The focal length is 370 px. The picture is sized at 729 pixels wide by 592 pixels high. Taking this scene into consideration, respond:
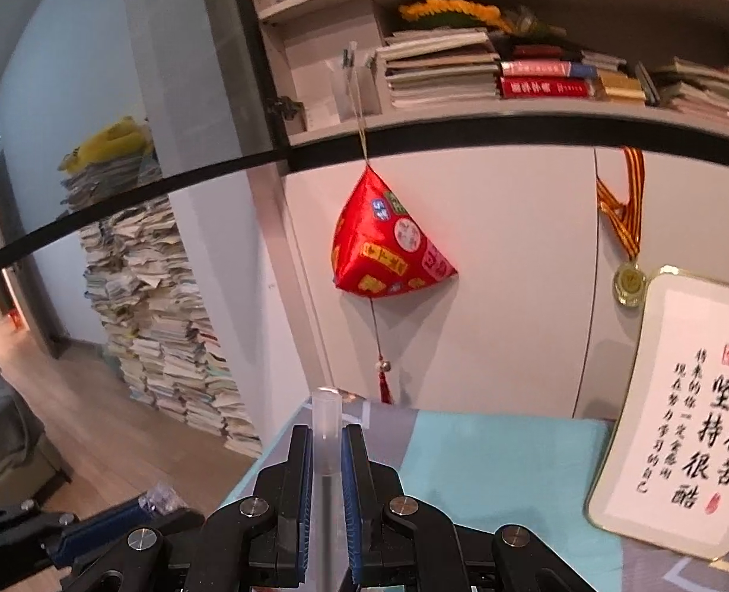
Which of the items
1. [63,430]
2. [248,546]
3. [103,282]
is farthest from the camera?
[63,430]

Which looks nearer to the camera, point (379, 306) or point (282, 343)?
point (379, 306)

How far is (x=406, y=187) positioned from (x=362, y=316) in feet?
0.847

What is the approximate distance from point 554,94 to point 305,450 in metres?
0.553

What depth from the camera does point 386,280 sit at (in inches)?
19.50

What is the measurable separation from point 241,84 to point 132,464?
1322 mm

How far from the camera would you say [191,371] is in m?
1.087

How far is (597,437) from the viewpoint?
0.349 metres

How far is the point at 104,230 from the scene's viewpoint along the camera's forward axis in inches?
39.28

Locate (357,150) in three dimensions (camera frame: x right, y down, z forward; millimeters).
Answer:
(-6, -242, 573)

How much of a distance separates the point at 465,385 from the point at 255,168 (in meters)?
0.547

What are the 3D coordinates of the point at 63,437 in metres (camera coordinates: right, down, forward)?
(-1.497, 0.664, 1.261)

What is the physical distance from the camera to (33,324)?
7.438ft

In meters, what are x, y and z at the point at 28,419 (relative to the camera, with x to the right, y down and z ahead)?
(-1.248, 0.423, 0.872)

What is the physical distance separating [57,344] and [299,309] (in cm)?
314.6

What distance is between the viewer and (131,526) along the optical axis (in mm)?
92

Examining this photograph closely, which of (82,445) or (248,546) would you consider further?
(82,445)

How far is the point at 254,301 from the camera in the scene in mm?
698

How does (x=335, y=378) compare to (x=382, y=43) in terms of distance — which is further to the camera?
(x=335, y=378)

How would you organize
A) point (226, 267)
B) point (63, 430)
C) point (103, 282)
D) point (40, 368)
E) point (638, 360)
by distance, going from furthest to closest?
point (40, 368) → point (63, 430) → point (103, 282) → point (226, 267) → point (638, 360)

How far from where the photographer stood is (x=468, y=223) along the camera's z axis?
1.758 feet

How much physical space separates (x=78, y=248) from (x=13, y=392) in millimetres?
1145

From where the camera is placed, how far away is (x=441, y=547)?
61 mm
